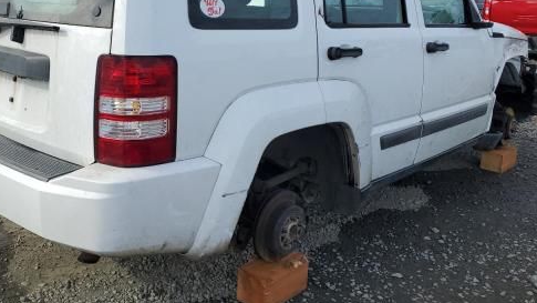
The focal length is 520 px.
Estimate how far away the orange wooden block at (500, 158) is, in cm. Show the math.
Edge pixels: (479, 166), (517, 153)
Real size: about 35.0 cm
Apparent size = sqrt((517 - 479)^2 + (166 - 153)^2) = 40 px
Depth = focal length * real size / apparent size = 520 * 35.0 / 40 = 455.0 cm
